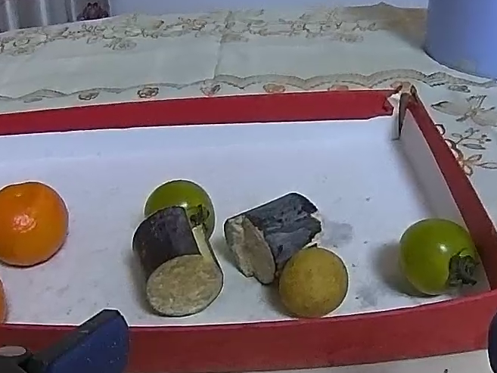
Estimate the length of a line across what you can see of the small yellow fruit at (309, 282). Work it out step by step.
Actual size ≈ 2.8 cm
Edges: (278, 282), (348, 282)
Size in pixels = 348 - 278 = 70 px
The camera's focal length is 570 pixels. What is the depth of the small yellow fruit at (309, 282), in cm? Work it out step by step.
Distance = focal length · actual size / size in pixels = 570 · 2.8 / 70 = 22.8 cm
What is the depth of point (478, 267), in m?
0.238
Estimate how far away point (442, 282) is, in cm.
23.4
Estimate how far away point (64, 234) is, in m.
0.266
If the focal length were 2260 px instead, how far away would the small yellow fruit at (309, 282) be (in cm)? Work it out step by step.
Distance = focal length · actual size / size in pixels = 2260 · 2.8 / 70 = 90.4 cm
